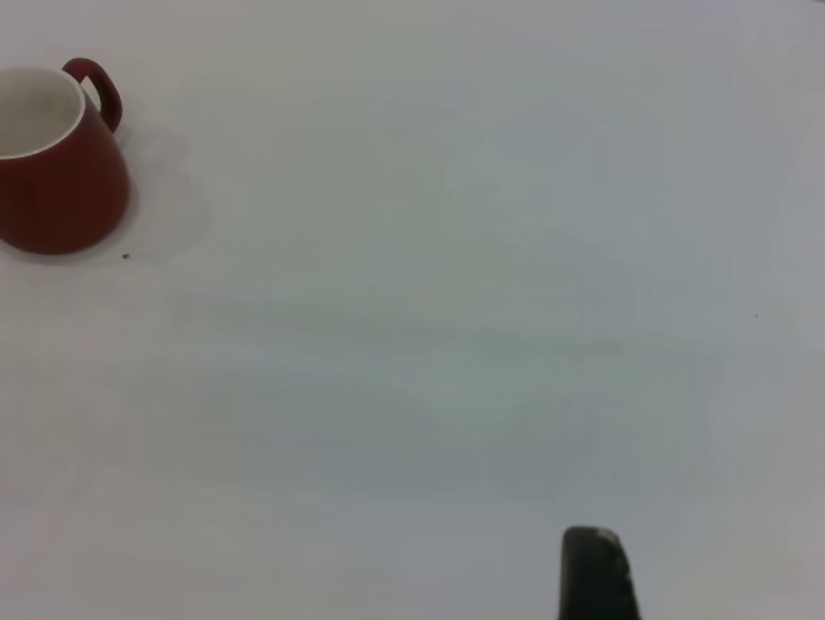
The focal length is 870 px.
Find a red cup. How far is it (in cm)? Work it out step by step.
Position in the image: (64, 182)
Edge pixels: (64, 66), (64, 252)
Size in pixels = 252 − 66 = 186 px
Real size ≈ 11.2 cm
Distance = focal length × real size ÷ size in pixels = 870 × 11.2 ÷ 186 = 52.4 cm
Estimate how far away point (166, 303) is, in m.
0.548
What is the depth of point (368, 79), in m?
0.651
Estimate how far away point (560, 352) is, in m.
0.539
